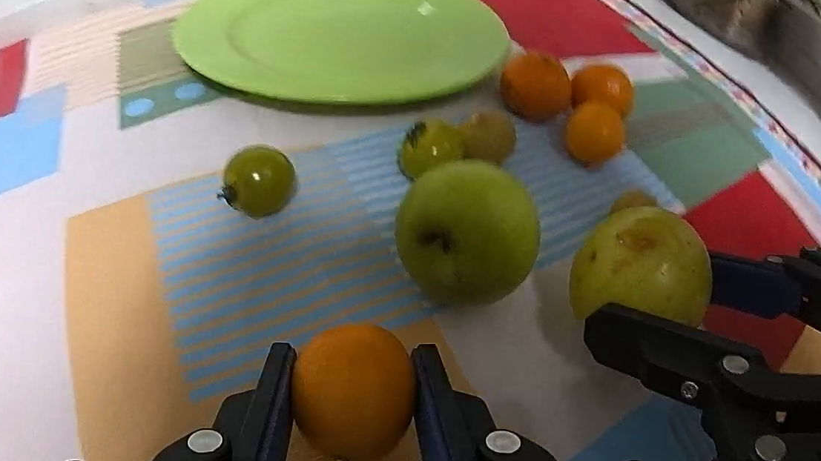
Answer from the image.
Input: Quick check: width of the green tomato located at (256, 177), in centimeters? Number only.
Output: 2.8
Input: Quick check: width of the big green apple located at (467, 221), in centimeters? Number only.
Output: 4.6
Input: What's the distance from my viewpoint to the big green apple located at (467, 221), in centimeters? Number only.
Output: 13.0
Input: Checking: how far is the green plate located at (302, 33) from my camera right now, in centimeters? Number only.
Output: 27.7
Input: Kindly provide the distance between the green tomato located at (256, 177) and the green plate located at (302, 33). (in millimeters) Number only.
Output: 157
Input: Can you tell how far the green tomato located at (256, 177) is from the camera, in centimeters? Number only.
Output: 16.8
